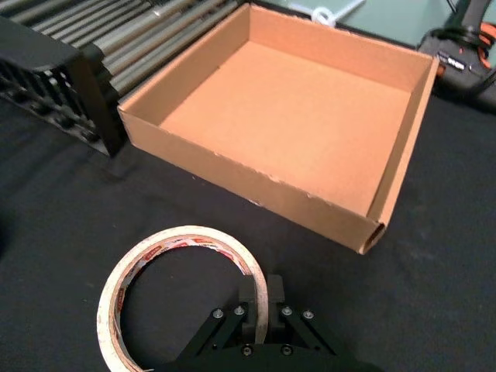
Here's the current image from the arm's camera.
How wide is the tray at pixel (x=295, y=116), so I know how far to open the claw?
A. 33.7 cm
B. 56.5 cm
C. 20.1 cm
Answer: C. 20.1 cm
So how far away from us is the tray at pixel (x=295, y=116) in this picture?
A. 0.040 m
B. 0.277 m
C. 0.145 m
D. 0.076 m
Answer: B. 0.277 m
